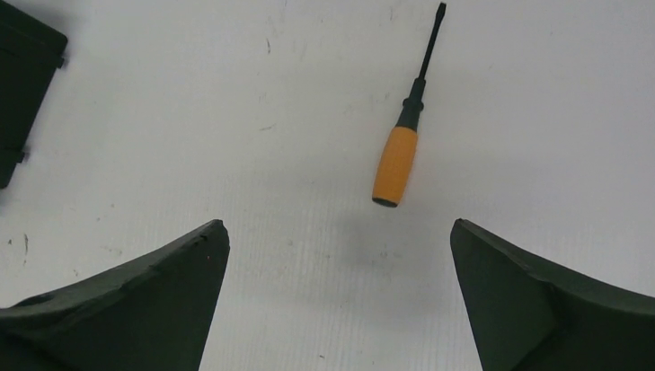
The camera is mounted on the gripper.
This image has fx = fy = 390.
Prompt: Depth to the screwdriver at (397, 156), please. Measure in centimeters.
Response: 26.2cm

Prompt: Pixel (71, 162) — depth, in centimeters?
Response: 34.0cm

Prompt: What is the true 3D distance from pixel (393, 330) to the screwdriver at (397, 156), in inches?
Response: 4.8in

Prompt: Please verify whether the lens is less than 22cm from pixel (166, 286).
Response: yep

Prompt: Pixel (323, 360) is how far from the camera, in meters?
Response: 0.278m

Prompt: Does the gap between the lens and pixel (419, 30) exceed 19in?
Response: nope

